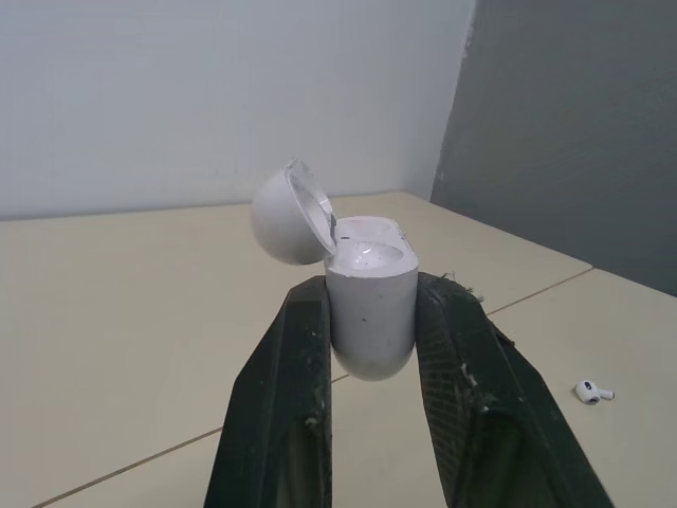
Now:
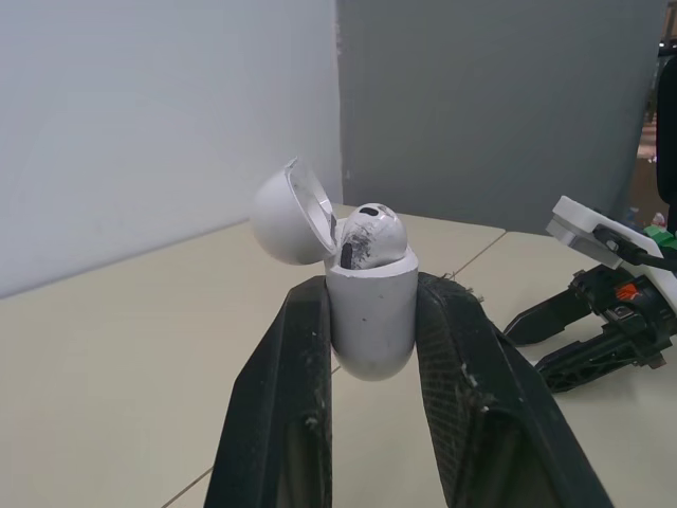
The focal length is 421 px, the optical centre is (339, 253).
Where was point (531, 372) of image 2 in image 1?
on the gripper
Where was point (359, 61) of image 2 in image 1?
[482, 69]
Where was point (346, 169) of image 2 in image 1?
[439, 170]
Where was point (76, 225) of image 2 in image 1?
[196, 162]
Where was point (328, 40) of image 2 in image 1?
[457, 42]
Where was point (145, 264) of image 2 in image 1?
[244, 211]
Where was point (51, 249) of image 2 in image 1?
[171, 177]
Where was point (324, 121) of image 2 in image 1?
[432, 119]
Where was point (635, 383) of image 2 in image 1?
out of view
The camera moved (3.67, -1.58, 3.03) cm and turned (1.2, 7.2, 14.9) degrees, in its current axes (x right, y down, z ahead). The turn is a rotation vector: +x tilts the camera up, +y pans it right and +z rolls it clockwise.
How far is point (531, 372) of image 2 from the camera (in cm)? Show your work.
Same point in image 1: it moves with the camera, so can't triangulate
Depth by eye ≈ 6.3 cm
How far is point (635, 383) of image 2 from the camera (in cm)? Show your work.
Same point in image 1: out of view, so can't triangulate
Depth by eye ≈ 27.1 cm
